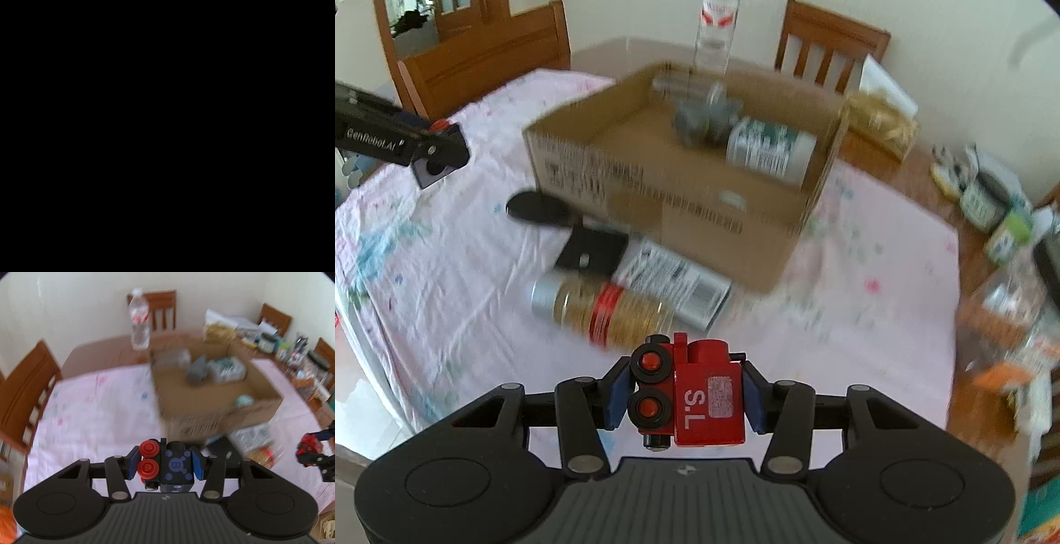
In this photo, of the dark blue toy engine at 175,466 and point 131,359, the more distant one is point 131,359.
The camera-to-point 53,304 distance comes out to eighty centimetres.
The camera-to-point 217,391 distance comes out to thirty-five centimetres.
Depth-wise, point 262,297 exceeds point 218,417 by seventy-nine centimetres.
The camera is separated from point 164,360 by thirty-eight centimetres.
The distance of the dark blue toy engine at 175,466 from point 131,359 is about forty-four centimetres.
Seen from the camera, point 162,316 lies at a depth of one hundred ten centimetres.
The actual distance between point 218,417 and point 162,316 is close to one hundred eighteen centimetres.
